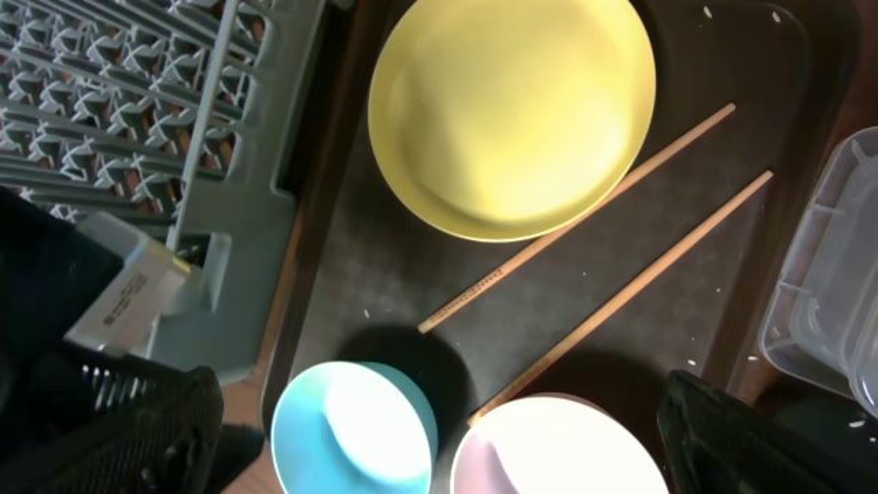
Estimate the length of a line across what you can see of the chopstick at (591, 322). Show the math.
Actual size ~ 24.0 cm
Edge pixels: (470, 425), (770, 172)
Apparent size = sqrt((770 - 470)**2 + (425 - 172)**2) = 392 px
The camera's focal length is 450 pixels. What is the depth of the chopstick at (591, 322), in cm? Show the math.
Depth = focal length * actual size / apparent size = 450 * 24.0 / 392 = 27.6 cm
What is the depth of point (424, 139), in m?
0.319
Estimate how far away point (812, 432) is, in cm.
24.2
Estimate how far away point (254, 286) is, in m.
0.345
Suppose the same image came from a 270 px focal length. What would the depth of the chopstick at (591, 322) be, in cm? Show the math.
Depth = focal length * actual size / apparent size = 270 * 24.0 / 392 = 16.5 cm
